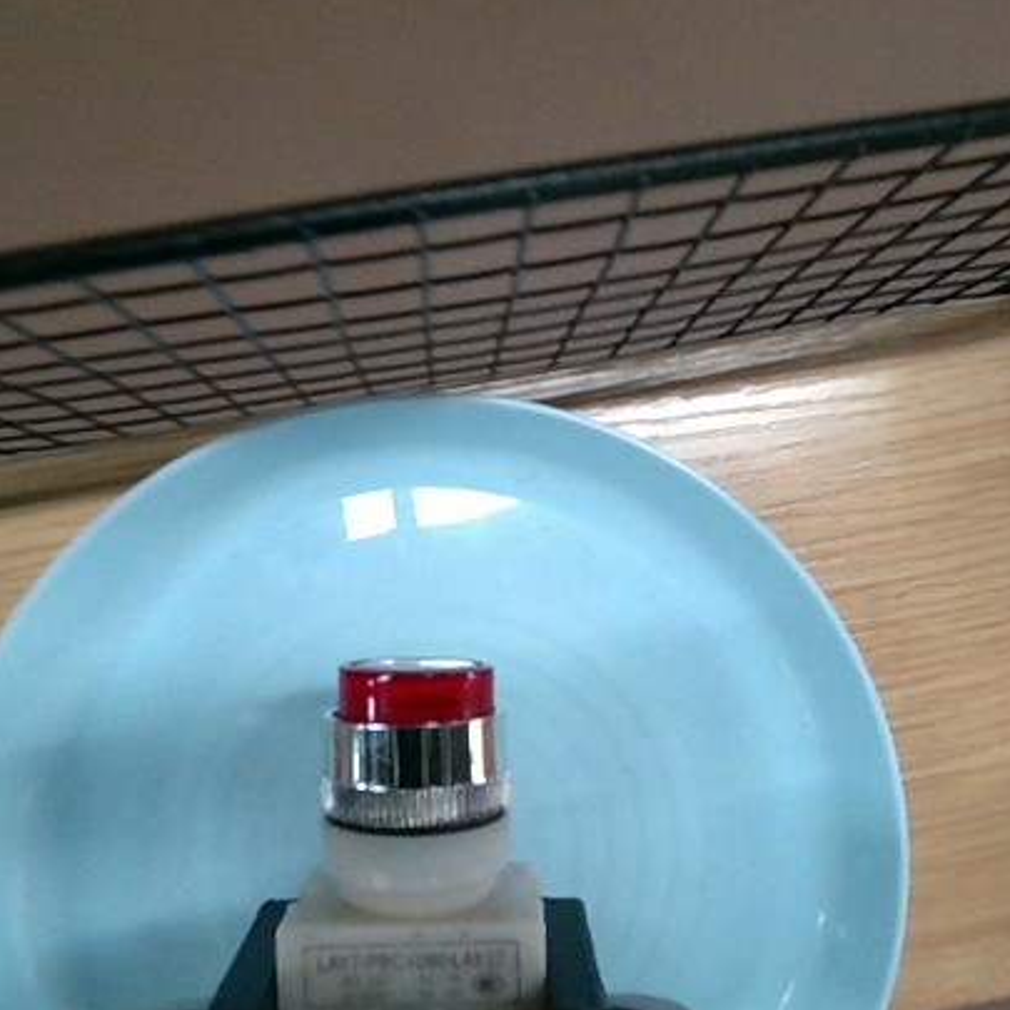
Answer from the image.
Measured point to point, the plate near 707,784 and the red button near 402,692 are nine centimetres apart.
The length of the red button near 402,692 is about two centimetres.
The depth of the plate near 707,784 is twenty centimetres.
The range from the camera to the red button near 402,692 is fourteen centimetres.
